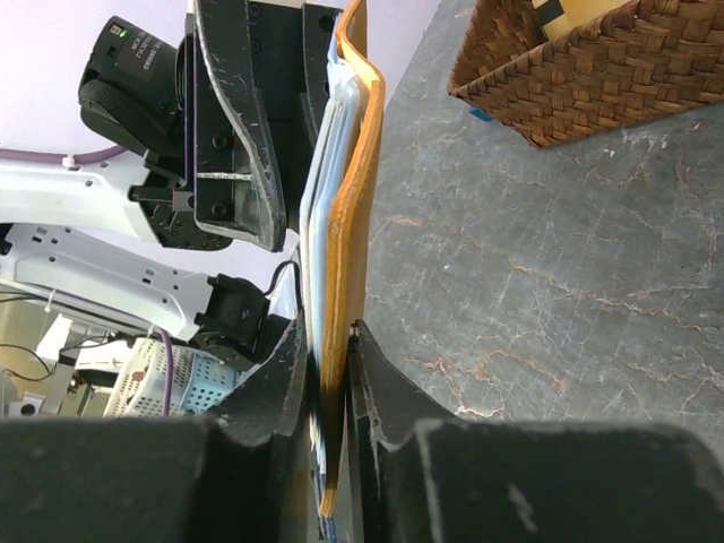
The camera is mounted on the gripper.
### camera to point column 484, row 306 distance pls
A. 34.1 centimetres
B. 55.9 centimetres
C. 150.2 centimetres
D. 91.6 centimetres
A.

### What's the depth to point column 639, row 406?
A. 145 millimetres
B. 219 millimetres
B.

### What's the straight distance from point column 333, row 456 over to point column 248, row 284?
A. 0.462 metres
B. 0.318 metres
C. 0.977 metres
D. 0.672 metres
A.

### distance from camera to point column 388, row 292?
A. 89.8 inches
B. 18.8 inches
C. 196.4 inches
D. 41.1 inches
B.

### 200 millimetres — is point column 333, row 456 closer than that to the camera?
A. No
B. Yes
B.

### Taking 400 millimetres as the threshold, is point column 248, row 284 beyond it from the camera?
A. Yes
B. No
A.

